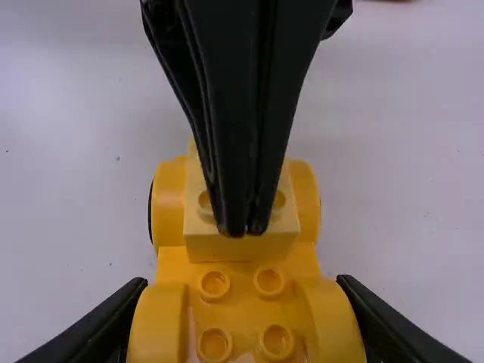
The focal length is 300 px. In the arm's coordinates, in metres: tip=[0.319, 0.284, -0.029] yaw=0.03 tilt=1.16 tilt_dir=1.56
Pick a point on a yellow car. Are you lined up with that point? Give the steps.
Yellow car: pixel (242, 284)
Going straight down, the gripper lands at: (245, 293)
Error right in the picture ≈ -0.001 m
Error up in the picture ≈ -0.001 m
Picture right, in the arm's axes = (cos(yaw), sin(yaw)) = (cos(0.03), sin(0.03)) = (1.000, 0.030)
Picture up, in the arm's axes = (-sin(yaw), cos(yaw)) = (-0.030, 1.000)
Move = error right × picture right + error up × picture up = -0.001 × (1.000, 0.030) + (-0.001) × (-0.030, 1.000) = (-0.001, -0.001) m
Target = tip + move = (0.319, 0.284) + (-0.001, -0.001) = (0.318, 0.283) m
Length of the move = √((-0.001)² + (-0.001)²) = 0.001 m
Lined up (within 0.02 m)? 0.001 < 0.02, so yes
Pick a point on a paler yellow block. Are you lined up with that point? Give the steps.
Paler yellow block: pixel (242, 246)
Going straight down, the gripper lands at: (245, 293)
Error right in the picture ≈ -0.002 m
Error up in the picture ≈ 0.007 m
Picture right, in the arm's axes = (cos(yaw), sin(yaw)) = (cos(0.03), sin(0.03)) = (1.000, 0.030)
Picture up, in the arm's axes = (-sin(yaw), cos(yaw)) = (-0.030, 1.000)
Move = error right × picture right + error up × picture up = -0.002 × (1.000, 0.030) + 0.007 × (-0.030, 1.000) = (-0.002, 0.007) m
Target = tip + move = (0.319, 0.284) + (-0.002, 0.007) = (0.317, 0.291) m
Length of the move = √((-0.002)² + 0.007²) = 0.007 m
Lined up (within 0.02 m)? 0.007 < 0.02, so yes
